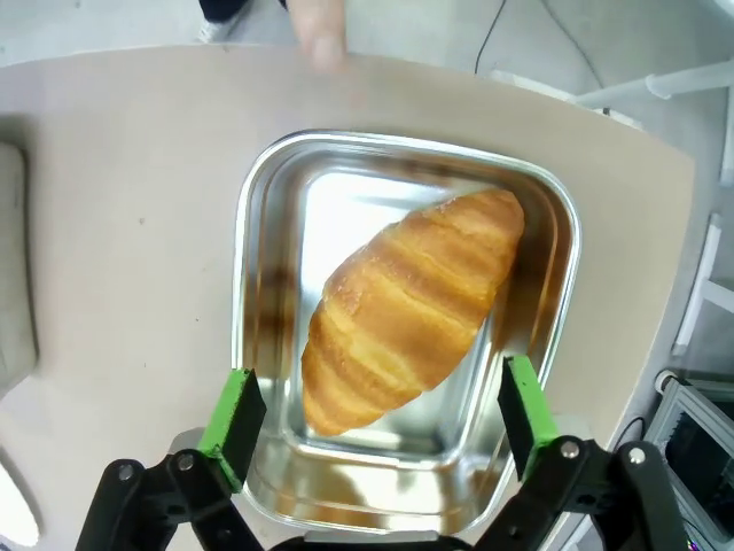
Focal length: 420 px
### What depth would a depth sensor at the camera report for the bread located at (406,308)?
It's about 147 millimetres away.

### Is the container located at (265,207) more than 300 millimetres from where the picture was taken? Write 1 for yes and 0 for no.
0

### Checking: how far is the container located at (265,207) from the surface at (700,115)?
Somewhere around 1357 millimetres.

